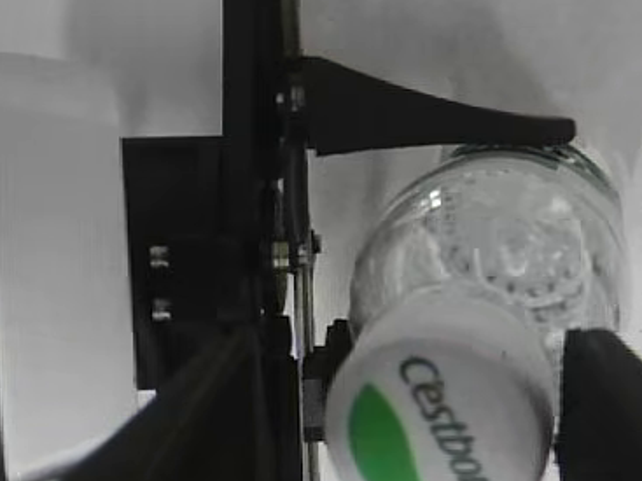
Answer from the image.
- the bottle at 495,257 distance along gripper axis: 4.4cm
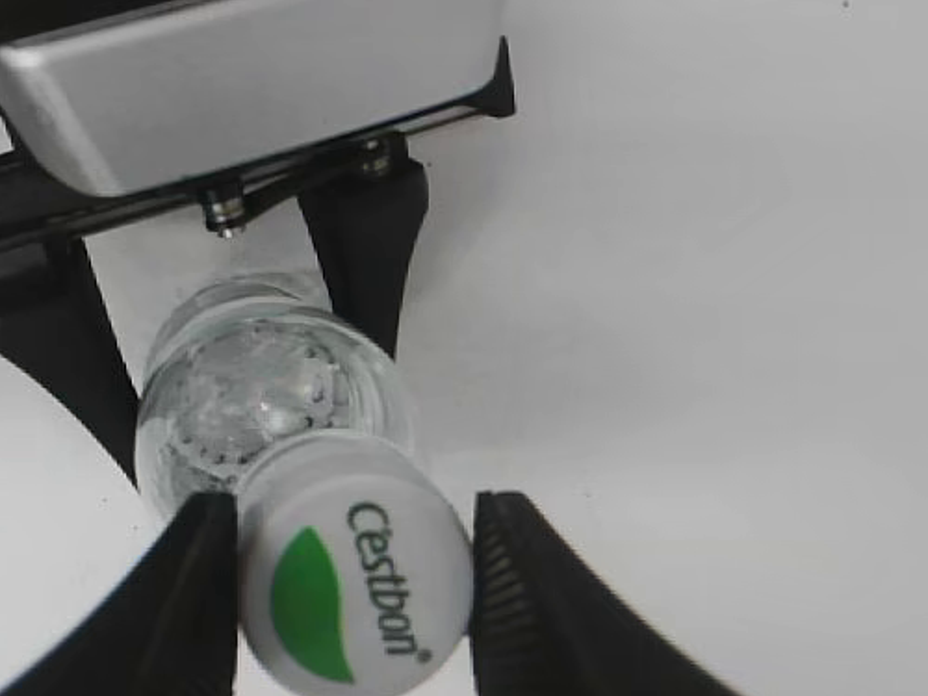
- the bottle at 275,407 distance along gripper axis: 5.0cm
